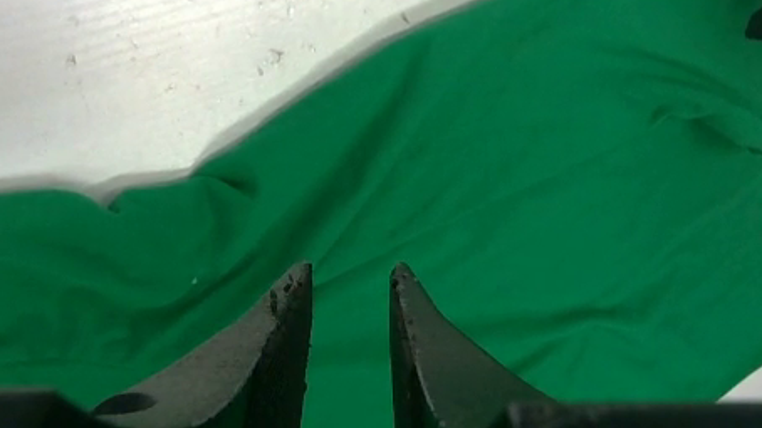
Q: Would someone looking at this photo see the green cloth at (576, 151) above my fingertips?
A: Yes.
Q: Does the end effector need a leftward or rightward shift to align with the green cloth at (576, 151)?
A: Right, no doubt.
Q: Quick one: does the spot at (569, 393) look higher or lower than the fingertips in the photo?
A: The spot at (569, 393) is lower in the photo.
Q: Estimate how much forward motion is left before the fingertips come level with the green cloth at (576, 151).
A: Close to 15.8 centimeters.
